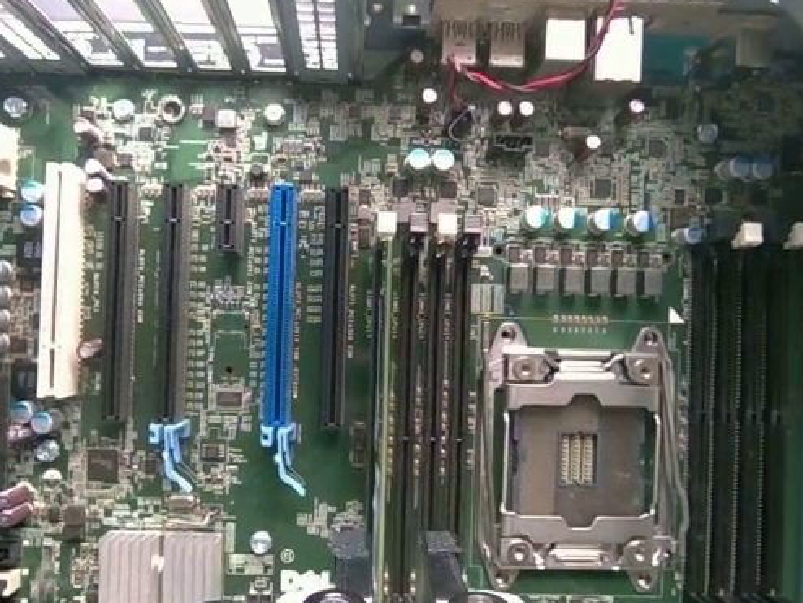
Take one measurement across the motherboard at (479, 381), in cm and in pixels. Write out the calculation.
Actual size ≈ 30.7 cm
Endpoints: (12, 388), (801, 377)
Size in the image = √((801 - 12)² + (388 - 377)²) = 789 px
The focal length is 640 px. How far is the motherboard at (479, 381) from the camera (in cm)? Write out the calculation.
Depth = focal length · actual size / size in the image = 640 · 30.7 / 789 = 24.9 cm
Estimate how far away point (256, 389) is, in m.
0.247
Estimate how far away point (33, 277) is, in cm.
24.5
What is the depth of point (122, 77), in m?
0.248
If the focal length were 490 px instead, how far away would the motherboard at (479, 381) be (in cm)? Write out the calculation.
Depth = focal length · actual size / size in the image = 490 · 30.7 / 789 = 19.1 cm
